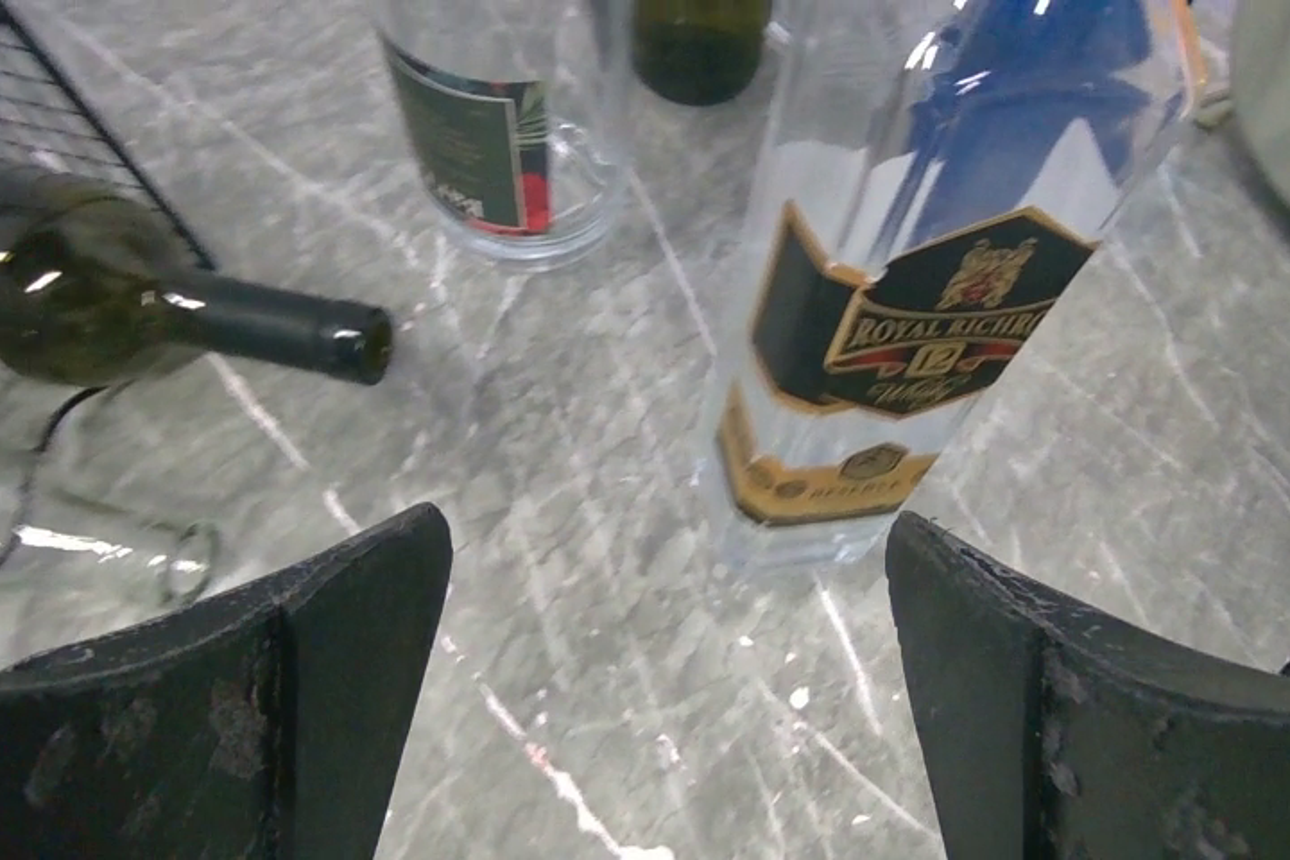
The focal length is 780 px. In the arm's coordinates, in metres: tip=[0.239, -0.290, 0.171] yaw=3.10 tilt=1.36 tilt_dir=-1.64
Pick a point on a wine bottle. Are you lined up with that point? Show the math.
Wine bottle: pixel (696, 34)
Where the gripper would land, going straight down: (627, 671)
Gap right in the image ≈ 0.015 m
Gap up in the image ≈ 0.286 m
Image right, in the arm's axes = (cos(yaw), sin(yaw)) = (cos(3.10), sin(3.10)) = (-0.999, 0.042)
Image up, in the arm's axes = (-sin(yaw), cos(yaw)) = (-0.042, -0.999)
Move = gap right × image right + gap up × image up = 0.015 × (-0.999, 0.042) + 0.286 × (-0.042, -0.999) = (-0.027, -0.285) m
Goal = tip + move = (0.239, -0.290) + (-0.027, -0.285) = (0.212, -0.575) m
Distance to move = √((-0.027)² + (-0.285)²) = 0.286 m
Lined up (within 0.02 m)? 0.286 ≥ 0.02, so no
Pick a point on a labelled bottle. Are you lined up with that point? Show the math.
Labelled bottle: pixel (511, 70)
Where the gripper would land, going straight down: (627, 671)
Gap right in the image ≈ -0.052 m
Gap up in the image ≈ 0.170 m
Image right, in the arm's axes = (cos(yaw), sin(yaw)) = (cos(3.10), sin(3.10)) = (-0.999, 0.042)
Image up, in the arm's axes = (-sin(yaw), cos(yaw)) = (-0.042, -0.999)
Move = gap right × image right + gap up × image up = -0.052 × (-0.999, 0.042) + 0.170 × (-0.042, -0.999) = (0.045, -0.172) m
Goal = tip + move = (0.239, -0.290) + (0.045, -0.172) = (0.284, -0.462) m
Distance to move = √(0.045² + (-0.172)²) = 0.178 m
Lined up (within 0.02 m)? 0.178 ≥ 0.02, so no
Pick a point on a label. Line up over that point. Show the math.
Label: pixel (473, 120)
Where the gripper would land, going straight down: (627, 671)
Gap right in the image ≈ -0.067 m
Gap up in the image ≈ 0.168 m
Image right, in the arm's axes = (cos(yaw), sin(yaw)) = (cos(3.10), sin(3.10)) = (-0.999, 0.042)
Image up, in the arm's axes = (-sin(yaw), cos(yaw)) = (-0.042, -0.999)
Move = gap right × image right + gap up × image up = -0.067 × (-0.999, 0.042) + 0.168 × (-0.042, -0.999) = (0.060, -0.171) m
Goal = tip + move = (0.239, -0.290) + (0.060, -0.171) = (0.299, -0.461) m
Distance to move = √(0.060² + (-0.171)²) = 0.181 m
Lined up before moving (within 0.02 m)? 0.181 ≥ 0.02, so no
